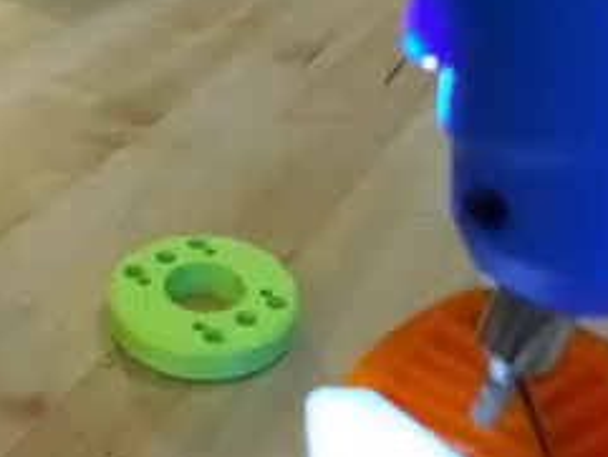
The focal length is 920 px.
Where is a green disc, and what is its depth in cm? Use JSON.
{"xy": [203, 294], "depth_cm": 44.1}
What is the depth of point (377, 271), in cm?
48.0
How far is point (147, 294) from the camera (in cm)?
41.4
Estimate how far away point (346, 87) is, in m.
0.649
